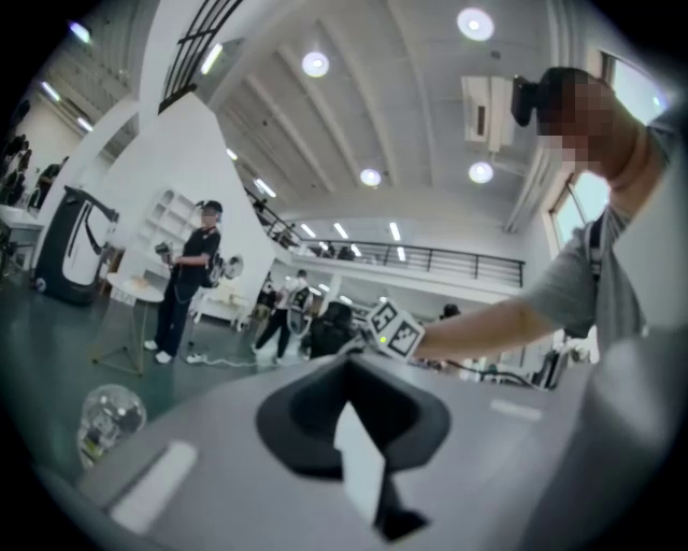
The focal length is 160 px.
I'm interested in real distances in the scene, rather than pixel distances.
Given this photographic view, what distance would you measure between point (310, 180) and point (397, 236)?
459.9 centimetres

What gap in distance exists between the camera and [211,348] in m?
1.756

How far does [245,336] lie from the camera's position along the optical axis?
9.828 ft

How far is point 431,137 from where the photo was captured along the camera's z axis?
10.449 ft

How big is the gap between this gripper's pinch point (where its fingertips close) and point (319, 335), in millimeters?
1399

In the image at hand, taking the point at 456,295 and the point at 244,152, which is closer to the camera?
the point at 456,295

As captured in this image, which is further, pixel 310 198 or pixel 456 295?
pixel 310 198

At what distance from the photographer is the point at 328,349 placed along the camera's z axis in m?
1.330

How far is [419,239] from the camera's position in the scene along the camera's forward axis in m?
4.550

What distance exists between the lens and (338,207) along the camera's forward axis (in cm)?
640.9

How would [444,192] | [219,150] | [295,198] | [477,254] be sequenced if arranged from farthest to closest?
1. [295,198]
2. [444,192]
3. [477,254]
4. [219,150]

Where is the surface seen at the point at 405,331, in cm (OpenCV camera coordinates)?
(9.8, 9.3, 24.6)

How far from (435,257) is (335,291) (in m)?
3.065

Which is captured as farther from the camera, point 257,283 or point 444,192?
point 444,192

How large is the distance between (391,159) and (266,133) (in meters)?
4.651

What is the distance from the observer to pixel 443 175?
13.792 feet

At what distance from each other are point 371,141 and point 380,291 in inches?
203.93

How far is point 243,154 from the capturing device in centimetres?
537.9

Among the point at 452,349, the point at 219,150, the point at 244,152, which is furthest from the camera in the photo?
the point at 244,152

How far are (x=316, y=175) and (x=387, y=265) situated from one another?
4799mm

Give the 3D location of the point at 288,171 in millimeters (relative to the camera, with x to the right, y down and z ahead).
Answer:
(-2495, -4533, 6201)

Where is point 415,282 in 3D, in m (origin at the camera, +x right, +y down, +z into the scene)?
(1.792, 0.196, 3.963)

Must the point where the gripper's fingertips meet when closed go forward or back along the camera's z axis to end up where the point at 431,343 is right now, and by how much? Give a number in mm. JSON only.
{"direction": "forward", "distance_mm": 170}

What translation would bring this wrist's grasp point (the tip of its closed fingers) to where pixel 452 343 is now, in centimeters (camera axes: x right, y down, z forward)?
(18.6, 7.3, 14.2)

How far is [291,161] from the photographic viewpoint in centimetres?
564.7

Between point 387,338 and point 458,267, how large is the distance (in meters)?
4.538

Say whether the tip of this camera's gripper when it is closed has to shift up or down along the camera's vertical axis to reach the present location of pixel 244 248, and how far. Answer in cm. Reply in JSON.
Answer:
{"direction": "up", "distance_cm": 63.9}
